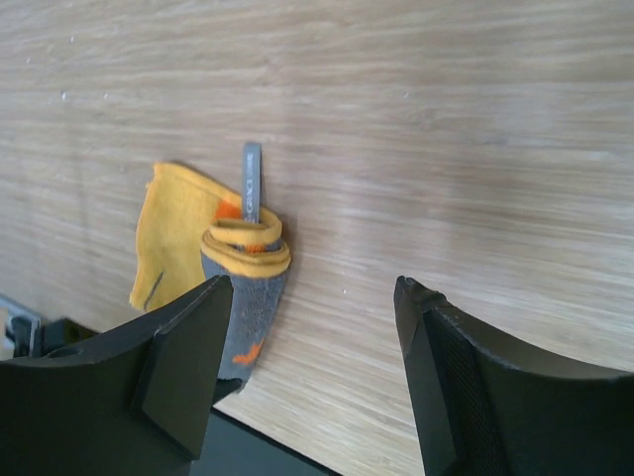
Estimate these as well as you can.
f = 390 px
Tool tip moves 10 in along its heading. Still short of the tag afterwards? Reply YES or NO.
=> NO
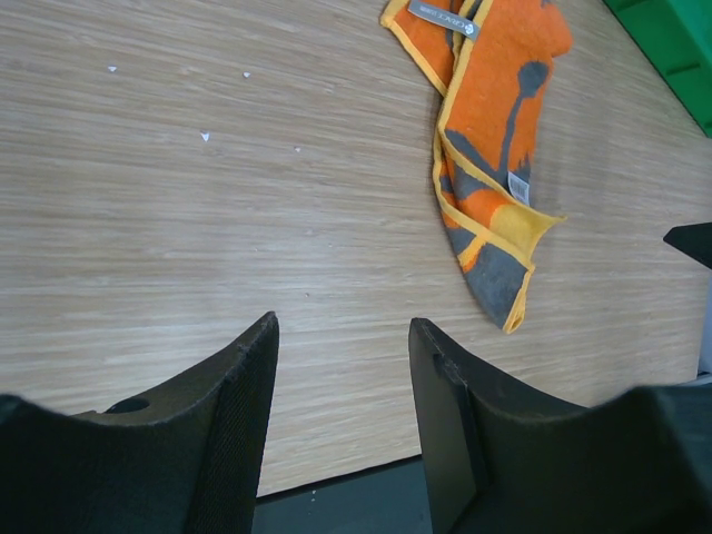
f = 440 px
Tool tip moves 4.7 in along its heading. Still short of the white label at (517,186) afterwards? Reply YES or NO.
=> YES
